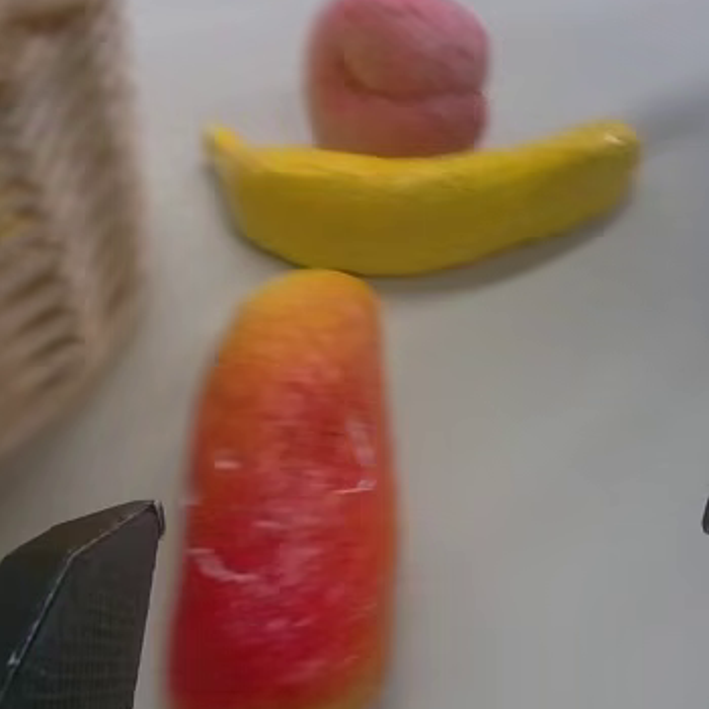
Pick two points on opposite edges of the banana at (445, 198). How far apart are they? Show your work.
Actual size ≈ 13.4 cm
Edges: (230, 202), (623, 196)
Size in pixels = sqrt((623 - 230)^2 + (202 - 196)^2) = 393 px
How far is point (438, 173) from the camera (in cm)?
24.2
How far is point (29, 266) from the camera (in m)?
0.15
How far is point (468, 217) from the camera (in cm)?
24.8
